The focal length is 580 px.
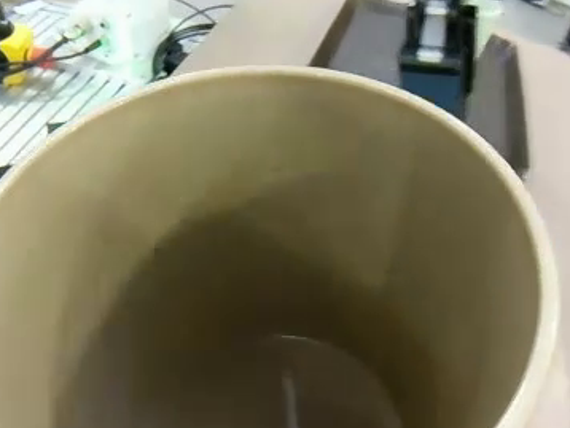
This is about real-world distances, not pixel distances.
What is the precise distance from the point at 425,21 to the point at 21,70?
80.2cm

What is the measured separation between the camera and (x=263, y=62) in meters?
0.746

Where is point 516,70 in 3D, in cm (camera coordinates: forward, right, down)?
(82.5, 35.5, -22.4)

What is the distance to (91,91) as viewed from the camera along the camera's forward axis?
2.930 ft

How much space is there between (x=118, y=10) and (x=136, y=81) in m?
0.126

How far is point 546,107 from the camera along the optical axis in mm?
800

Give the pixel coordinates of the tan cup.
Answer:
(257,328)

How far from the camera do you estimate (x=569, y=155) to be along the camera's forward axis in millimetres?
718

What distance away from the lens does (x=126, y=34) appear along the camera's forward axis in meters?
0.915

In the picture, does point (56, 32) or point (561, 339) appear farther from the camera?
point (56, 32)

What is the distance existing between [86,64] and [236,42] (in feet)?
1.030

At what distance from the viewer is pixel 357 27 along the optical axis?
86.4cm

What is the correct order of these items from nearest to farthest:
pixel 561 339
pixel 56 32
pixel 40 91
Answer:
pixel 561 339, pixel 40 91, pixel 56 32

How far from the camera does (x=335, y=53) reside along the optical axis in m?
0.787

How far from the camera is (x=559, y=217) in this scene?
2.017 ft

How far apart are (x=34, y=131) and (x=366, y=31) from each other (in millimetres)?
526

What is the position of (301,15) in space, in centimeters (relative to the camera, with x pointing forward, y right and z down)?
(87.5, 2.8, -31.3)
